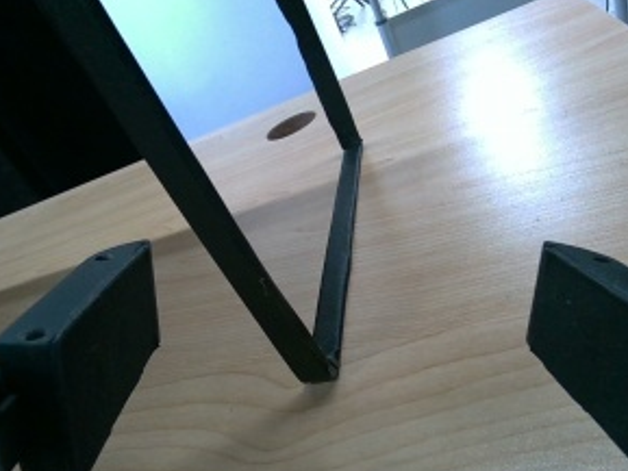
> Is the spot at 524,233 farther from the camera than the spot at 440,87, or is it the other way around?
spot at 440,87
> Depth of the spot at 563,31 from the viewer (m)?
0.34
> If I'm looking through this camera, how far away is the spot at 192,168 (m)?
0.12
